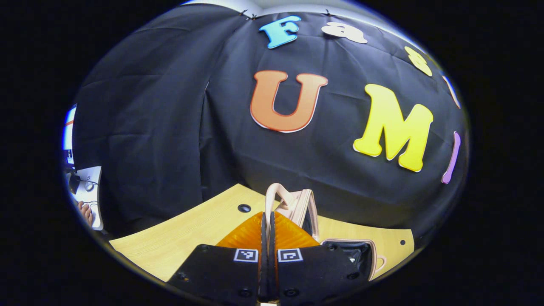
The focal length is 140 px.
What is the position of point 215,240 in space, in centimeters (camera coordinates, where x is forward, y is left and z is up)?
(28.3, 15.9, -27.6)

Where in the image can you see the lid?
(304, 208)

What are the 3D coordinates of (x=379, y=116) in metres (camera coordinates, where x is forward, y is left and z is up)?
(0.327, -0.362, 0.146)

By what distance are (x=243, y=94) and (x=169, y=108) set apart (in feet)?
1.146

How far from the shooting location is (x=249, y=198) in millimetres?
538

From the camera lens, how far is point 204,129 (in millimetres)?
584

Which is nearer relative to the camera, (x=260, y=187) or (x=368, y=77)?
(x=368, y=77)

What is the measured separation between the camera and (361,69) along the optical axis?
318 millimetres

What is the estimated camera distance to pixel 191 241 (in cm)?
24.6

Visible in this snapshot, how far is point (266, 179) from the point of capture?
548mm

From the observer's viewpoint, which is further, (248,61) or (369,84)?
(248,61)

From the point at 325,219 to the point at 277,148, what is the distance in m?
0.390

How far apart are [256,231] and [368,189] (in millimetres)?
463

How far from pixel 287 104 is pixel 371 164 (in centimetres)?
38.7

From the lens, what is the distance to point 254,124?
20.81 inches

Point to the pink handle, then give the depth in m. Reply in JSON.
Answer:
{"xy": [274, 190], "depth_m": 0.163}

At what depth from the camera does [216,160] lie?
2.081 feet

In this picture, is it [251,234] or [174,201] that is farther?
[174,201]

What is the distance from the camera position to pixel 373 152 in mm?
354
